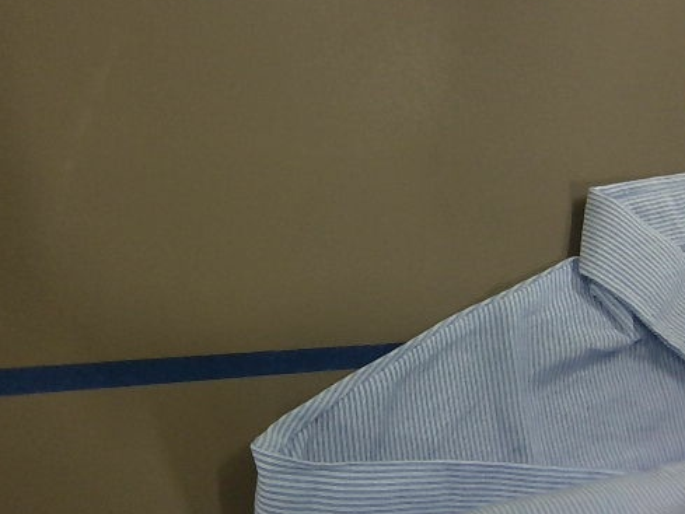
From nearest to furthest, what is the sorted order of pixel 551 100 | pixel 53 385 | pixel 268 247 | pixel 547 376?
pixel 53 385 → pixel 268 247 → pixel 547 376 → pixel 551 100

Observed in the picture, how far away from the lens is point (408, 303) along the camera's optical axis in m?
0.291

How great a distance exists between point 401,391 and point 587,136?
16.2cm

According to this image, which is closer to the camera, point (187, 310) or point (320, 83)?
point (187, 310)

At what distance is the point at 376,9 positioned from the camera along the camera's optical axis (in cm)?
30.0

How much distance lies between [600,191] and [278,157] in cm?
16.1

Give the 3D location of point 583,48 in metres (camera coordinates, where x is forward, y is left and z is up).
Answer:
(0.335, -0.125, 0.108)

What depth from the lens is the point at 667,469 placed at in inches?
11.81

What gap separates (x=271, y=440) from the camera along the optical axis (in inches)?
10.08

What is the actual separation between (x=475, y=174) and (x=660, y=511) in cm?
16.8

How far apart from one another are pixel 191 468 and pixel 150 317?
6.1 centimetres

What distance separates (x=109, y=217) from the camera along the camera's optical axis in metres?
0.255

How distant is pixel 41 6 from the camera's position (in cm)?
25.4

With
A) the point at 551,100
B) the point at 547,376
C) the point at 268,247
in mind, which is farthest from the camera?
the point at 551,100

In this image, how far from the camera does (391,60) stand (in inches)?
11.81

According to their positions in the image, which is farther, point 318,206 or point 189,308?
point 318,206

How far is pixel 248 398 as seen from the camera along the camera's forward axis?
26.5cm

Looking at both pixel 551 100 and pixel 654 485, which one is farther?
pixel 551 100

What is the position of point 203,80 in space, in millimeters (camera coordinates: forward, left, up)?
(272, 58, 74)

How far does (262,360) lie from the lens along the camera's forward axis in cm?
26.8

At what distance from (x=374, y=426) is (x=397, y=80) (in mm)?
156

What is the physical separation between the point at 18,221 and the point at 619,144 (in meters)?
0.284

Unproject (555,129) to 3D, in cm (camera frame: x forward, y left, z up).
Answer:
(32.4, -10.6, 6.4)
